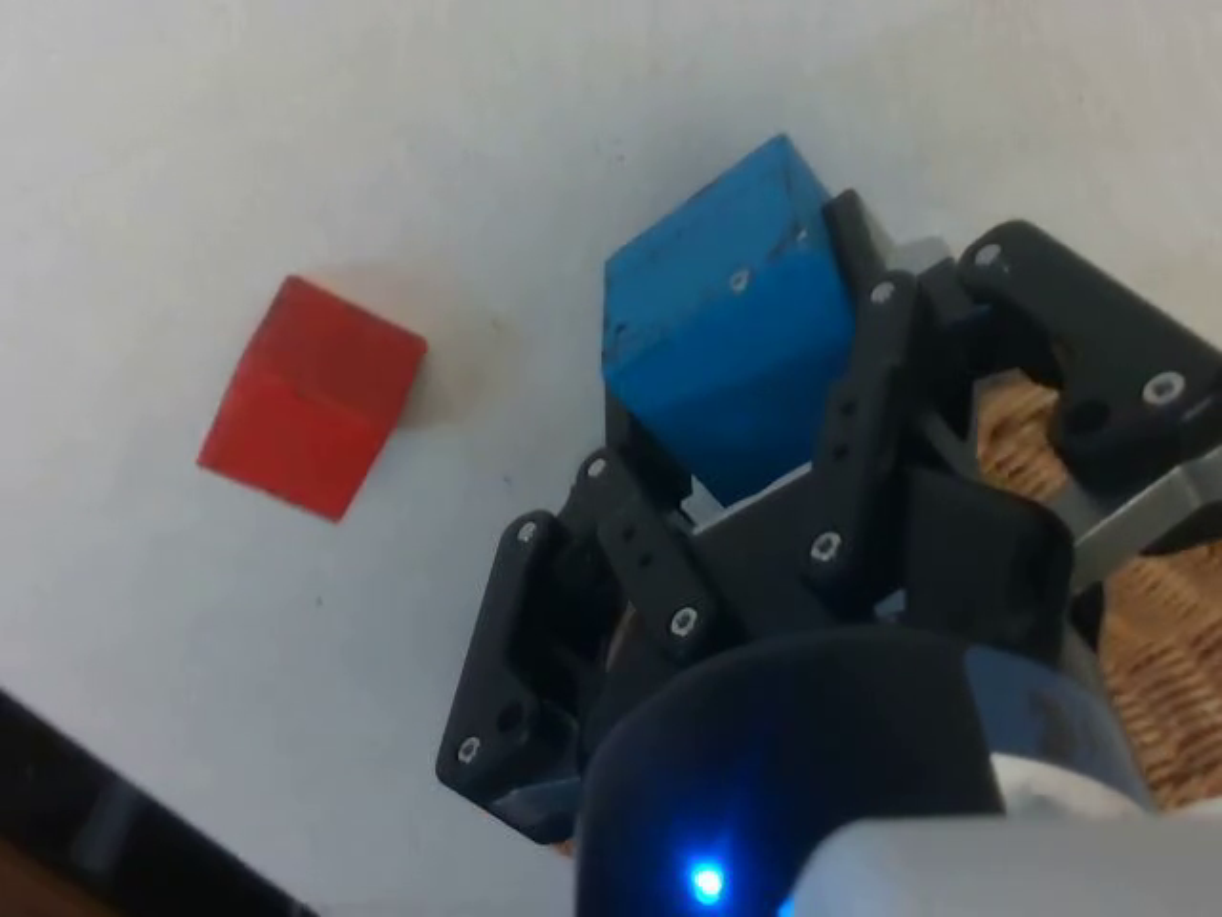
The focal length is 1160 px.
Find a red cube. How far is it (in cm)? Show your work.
Pixel: (312, 396)
Opposite edges: (270, 494), (358, 308)
Size in the image = √((358 - 270)² + (494 - 308)²) = 206 px
Physical size ≈ 6.6 cm
Depth = focal length · physical size / size in the image = 1160 · 6.6 / 206 = 37.2 cm
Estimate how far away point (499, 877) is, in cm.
62.4
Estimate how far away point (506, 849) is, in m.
0.60
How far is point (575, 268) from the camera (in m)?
0.36
